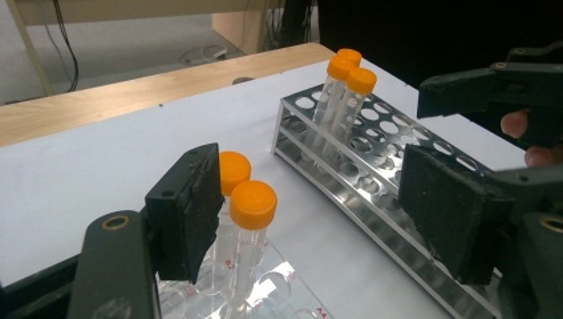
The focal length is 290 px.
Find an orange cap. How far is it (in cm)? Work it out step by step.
Pixel: (252, 196)
Edge pixels: (253, 181), (253, 229)
Size in the image = 229 − 181 = 48 px
Real size ≈ 2.1 cm
Distance from the camera = focal length × real size / size in the image = 290 × 2.1 / 48 = 12.7 cm
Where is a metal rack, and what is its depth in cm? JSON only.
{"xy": [356, 181], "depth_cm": 25.6}
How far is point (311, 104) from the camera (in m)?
0.28
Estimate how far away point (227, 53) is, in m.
2.00
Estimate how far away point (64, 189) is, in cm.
24.9
